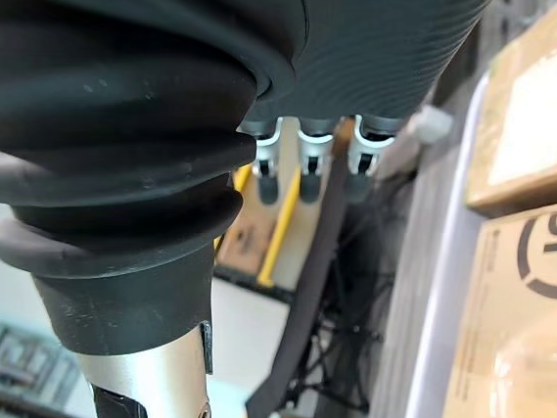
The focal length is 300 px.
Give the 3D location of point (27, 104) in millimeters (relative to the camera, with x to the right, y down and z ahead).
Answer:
(-38, -16, 44)

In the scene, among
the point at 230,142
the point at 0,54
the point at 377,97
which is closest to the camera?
the point at 0,54

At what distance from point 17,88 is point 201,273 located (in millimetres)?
46

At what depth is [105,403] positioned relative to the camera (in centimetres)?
6.5

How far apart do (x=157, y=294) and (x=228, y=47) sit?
51 mm

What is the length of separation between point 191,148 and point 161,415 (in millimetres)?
65

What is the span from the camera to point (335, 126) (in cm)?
13.6

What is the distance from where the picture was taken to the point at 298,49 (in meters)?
0.068

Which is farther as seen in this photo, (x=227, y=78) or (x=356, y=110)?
(x=356, y=110)

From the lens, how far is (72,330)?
0.060 m

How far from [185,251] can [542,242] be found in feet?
0.839

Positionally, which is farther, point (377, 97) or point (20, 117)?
point (377, 97)

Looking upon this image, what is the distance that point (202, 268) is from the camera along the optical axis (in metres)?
0.069

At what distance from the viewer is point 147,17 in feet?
0.153

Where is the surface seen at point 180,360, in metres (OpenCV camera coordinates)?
(-0.024, 0.037, 0.069)

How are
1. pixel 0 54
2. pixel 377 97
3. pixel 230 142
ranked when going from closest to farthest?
pixel 0 54 < pixel 230 142 < pixel 377 97

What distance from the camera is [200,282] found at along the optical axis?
0.227ft

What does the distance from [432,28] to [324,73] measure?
25 millimetres

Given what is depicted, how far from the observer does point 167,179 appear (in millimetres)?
52

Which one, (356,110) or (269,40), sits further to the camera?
(356,110)

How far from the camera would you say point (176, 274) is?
6.3 cm

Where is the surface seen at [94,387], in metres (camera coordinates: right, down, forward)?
(-0.043, 0.042, 0.065)
